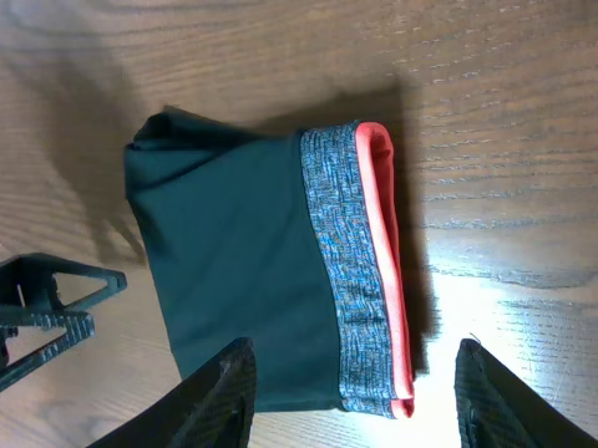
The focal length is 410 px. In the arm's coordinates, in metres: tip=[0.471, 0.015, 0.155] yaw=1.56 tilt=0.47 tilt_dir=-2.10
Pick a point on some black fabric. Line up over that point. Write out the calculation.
Black fabric: pixel (214, 176)
Where the gripper would land: (467, 230)
Gap right in the image ≈ -0.162 m
Gap up in the image ≈ 0.028 m
Image right, in the arm's axes = (cos(yaw), sin(yaw)) = (cos(1.56), sin(1.56)) = (0.011, 1.000)
Image up, in the arm's axes = (-sin(yaw), cos(yaw)) = (-1.000, 0.011)
Move = gap right · image right + gap up · image up = -0.162 · (0.011, 1.000) + 0.028 · (-1.000, 0.011) = (-0.030, -0.162) m
Goal = tip + move = (0.471, 0.015) + (-0.030, -0.162) = (0.441, -0.147) m
Length of the move = √((-0.030)² + (-0.162)²) = 0.165 m
Lined up to begin with (within 0.02 m)? 0.165 ≥ 0.02, so no
